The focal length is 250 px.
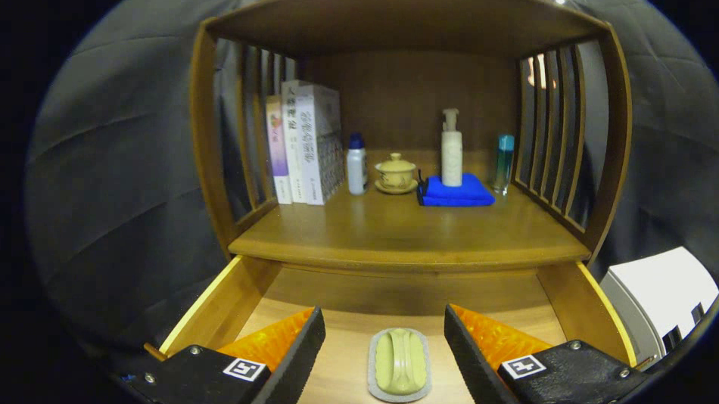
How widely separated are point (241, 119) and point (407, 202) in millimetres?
340

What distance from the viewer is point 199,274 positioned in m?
0.802

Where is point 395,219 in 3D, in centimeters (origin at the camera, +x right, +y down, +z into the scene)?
(5.7, 3.3, 39.3)

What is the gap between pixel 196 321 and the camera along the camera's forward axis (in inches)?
8.45

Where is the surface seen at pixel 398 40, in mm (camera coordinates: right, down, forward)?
(68, -373, 392)

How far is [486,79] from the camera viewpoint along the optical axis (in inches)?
18.08

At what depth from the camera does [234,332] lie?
27.6 cm

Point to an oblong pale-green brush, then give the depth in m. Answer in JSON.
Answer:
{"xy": [399, 365], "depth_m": 0.207}

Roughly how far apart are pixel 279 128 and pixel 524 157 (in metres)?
0.541

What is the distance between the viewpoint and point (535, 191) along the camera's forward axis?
43.3 cm

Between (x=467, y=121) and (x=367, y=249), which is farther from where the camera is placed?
(x=467, y=121)

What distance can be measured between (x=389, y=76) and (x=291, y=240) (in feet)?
1.490

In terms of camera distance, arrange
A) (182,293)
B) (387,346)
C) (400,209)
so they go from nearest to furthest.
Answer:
(387,346), (400,209), (182,293)

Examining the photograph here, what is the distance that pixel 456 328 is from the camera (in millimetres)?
111

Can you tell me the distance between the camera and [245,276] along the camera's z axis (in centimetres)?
33.2

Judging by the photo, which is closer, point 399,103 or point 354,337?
point 354,337

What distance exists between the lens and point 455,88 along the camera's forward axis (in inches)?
19.15

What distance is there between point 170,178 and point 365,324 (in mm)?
832
